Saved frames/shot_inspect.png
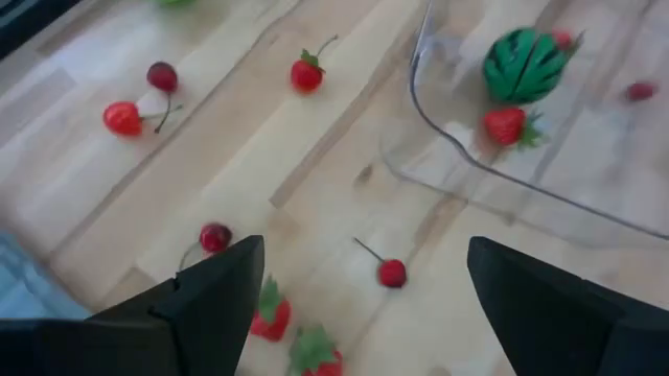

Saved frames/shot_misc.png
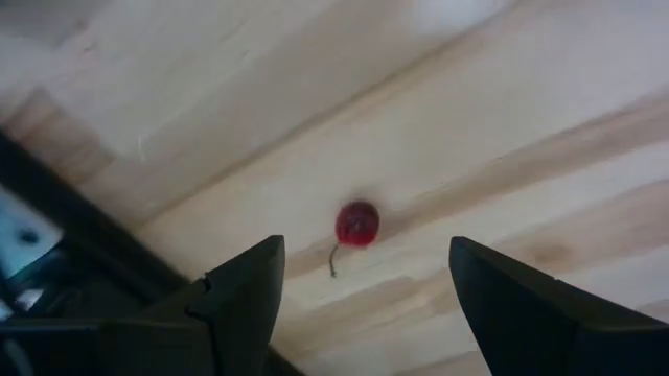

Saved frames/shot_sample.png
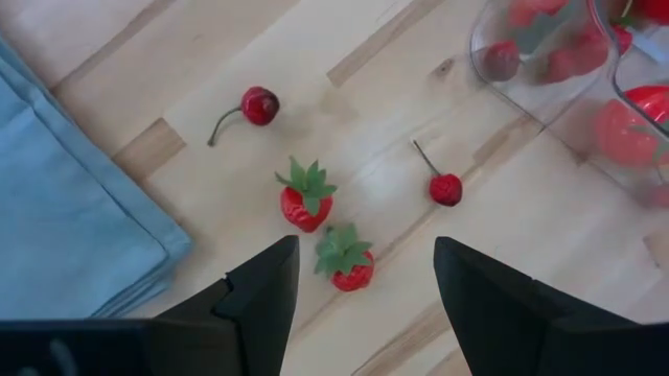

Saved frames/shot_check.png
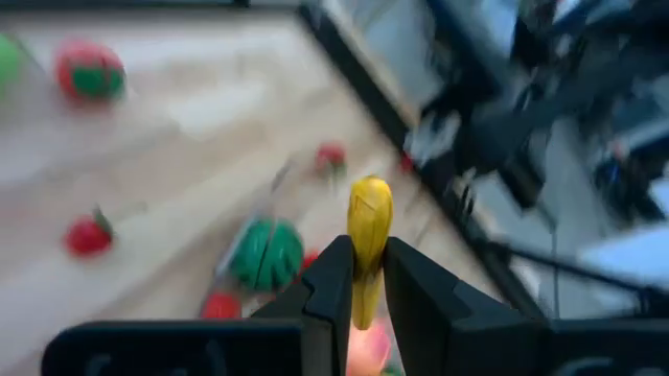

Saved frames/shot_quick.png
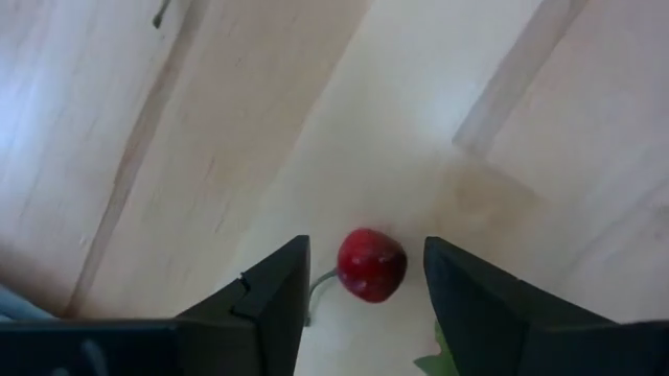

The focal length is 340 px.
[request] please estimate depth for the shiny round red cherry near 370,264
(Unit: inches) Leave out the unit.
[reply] 4.2
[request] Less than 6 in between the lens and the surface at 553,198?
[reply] yes
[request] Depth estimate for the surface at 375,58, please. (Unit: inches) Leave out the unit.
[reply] 4.2
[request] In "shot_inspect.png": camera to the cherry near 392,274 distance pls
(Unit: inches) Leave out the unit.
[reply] 10.0
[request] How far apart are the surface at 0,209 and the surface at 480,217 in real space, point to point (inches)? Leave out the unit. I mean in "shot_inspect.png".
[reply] 14.4
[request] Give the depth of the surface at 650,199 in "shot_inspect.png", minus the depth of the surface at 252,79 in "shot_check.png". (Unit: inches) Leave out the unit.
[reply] -4.1
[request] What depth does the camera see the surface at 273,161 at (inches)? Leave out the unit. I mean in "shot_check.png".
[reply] 15.2
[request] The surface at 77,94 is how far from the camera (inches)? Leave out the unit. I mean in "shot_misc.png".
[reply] 5.4
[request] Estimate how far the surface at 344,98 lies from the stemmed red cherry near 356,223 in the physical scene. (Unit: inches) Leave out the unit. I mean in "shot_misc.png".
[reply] 2.1
